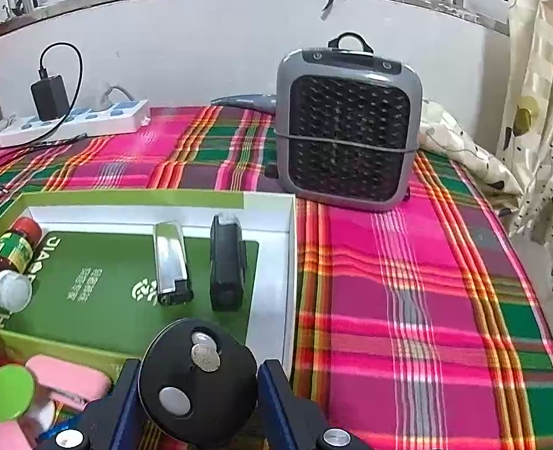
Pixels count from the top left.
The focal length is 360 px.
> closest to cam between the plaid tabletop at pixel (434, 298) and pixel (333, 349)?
pixel (333, 349)
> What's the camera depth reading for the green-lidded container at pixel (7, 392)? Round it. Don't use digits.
thirteen centimetres
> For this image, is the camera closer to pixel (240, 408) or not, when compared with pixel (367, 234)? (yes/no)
yes
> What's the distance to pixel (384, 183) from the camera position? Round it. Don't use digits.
twenty-eight centimetres
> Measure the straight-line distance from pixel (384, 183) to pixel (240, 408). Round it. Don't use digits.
twenty-two centimetres
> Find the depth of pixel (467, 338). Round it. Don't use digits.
twenty-one centimetres
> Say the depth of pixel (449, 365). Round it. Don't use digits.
nineteen centimetres
